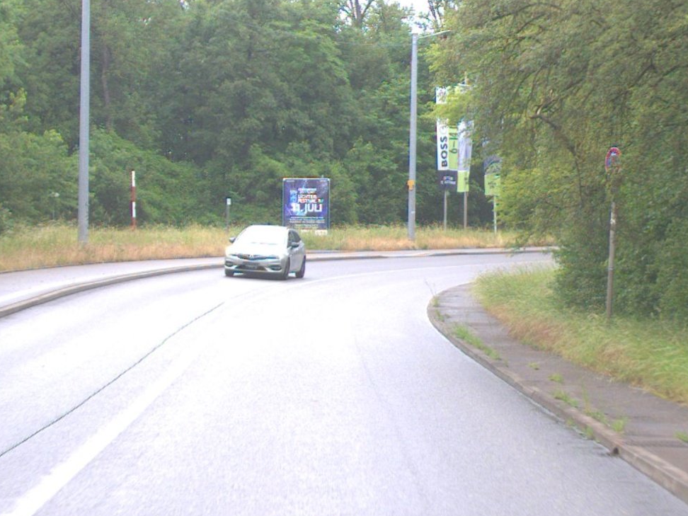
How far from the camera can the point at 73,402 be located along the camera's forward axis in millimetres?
22883

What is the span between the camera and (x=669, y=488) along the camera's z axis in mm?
16100

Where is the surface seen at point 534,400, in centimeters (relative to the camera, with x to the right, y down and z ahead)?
(199, 149, 2532)

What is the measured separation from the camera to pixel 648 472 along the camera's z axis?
682 inches

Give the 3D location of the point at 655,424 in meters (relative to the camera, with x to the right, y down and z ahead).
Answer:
(2.71, 1.44, 21.04)

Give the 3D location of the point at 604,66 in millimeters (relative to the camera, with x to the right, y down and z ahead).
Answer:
(3780, -2761, 35279)

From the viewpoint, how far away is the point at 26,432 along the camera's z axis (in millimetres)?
19286

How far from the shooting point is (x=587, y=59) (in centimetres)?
3532

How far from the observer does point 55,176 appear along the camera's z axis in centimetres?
7495

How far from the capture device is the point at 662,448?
18.3m

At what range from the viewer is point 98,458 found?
1748cm

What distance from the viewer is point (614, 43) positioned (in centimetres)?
3621
